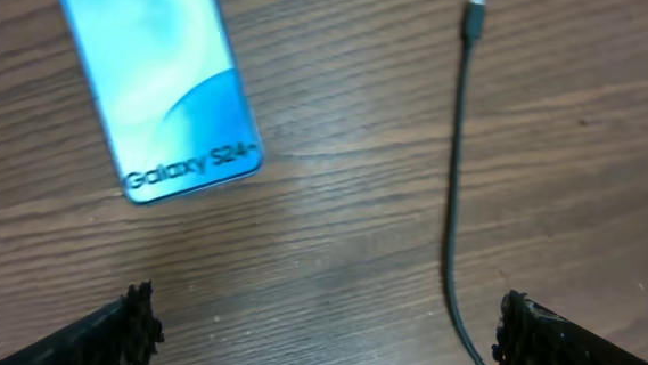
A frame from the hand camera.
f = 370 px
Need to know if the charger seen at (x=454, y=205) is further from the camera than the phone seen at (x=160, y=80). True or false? True
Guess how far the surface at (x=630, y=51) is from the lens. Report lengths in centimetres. 25.0 cm
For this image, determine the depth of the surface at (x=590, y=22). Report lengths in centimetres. 24.5 cm
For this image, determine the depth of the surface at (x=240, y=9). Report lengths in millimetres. 210 mm
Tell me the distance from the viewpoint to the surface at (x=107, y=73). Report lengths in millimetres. 193 mm
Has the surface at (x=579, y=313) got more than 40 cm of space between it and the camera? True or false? False
